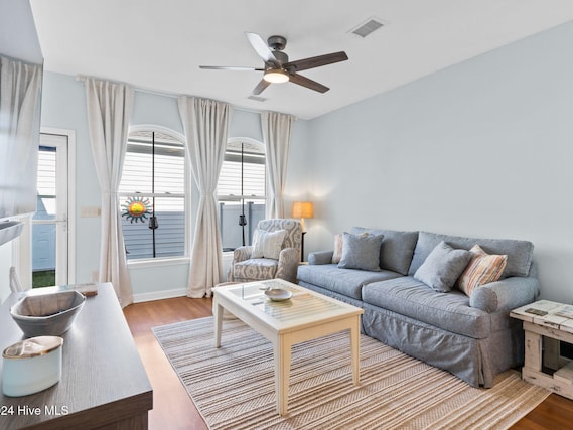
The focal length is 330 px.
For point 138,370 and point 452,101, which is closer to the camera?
point 138,370

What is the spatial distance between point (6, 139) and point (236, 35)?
2.16m

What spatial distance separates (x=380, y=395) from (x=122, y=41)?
139 inches

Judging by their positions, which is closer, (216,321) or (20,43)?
(20,43)

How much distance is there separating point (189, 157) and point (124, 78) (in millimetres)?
1170

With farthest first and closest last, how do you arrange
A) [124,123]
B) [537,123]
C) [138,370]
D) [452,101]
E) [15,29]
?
[124,123] → [452,101] → [537,123] → [15,29] → [138,370]

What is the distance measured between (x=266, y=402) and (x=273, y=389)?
0.15m

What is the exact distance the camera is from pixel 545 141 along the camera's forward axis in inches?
105

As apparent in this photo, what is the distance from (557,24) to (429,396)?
303cm

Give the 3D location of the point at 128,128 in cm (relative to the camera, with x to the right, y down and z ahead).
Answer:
(-194, -106, 412)

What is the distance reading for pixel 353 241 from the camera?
3720 mm

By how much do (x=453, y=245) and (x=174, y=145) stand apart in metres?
3.71

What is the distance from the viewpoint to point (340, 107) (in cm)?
487

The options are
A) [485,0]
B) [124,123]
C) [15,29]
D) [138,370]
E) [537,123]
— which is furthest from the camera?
[124,123]

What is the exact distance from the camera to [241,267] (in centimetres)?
403

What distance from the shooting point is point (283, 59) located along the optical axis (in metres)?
2.87

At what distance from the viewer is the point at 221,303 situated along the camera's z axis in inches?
106

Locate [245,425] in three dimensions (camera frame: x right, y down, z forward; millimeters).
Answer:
(-226, 1167, 1832)

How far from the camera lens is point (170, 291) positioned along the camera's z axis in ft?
14.7

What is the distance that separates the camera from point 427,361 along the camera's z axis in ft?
8.18

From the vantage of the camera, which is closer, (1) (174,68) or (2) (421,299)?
(2) (421,299)

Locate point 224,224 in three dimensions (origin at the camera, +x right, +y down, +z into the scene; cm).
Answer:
(-97, 14, 519)

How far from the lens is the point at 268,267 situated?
13.0 feet
